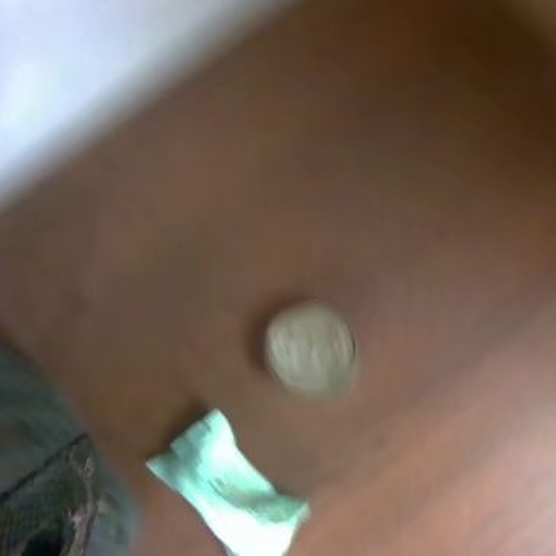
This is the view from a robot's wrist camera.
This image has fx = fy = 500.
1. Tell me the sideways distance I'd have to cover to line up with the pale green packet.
Left: 0.075 m
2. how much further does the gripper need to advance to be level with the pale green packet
0.196 m
